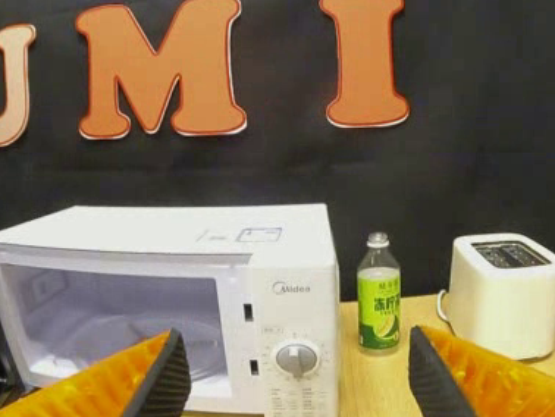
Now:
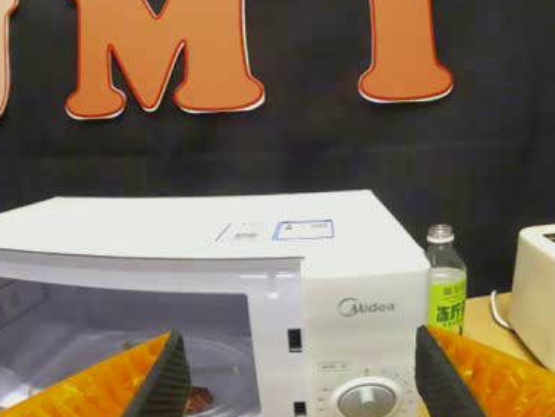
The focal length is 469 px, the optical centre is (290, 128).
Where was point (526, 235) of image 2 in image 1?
[458, 243]
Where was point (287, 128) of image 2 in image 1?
[265, 149]
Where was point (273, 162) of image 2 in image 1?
[254, 177]
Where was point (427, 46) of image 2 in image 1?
[388, 78]
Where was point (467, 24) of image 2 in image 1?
[424, 57]
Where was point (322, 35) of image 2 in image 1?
[295, 70]
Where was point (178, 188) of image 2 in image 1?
[175, 198]
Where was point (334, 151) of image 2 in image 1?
[305, 169]
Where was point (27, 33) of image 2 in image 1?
[43, 62]
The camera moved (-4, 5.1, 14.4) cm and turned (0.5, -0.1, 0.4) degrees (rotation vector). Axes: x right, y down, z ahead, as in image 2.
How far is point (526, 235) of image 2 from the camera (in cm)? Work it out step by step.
Match in image 1: (458, 243)
Lens distortion: too large to triangulate
Depth by eye ~ 53.9 cm
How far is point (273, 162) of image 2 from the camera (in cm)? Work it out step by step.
Match in image 1: (254, 177)
Lens distortion: too large to triangulate
Depth by eye ~ 73.7 cm
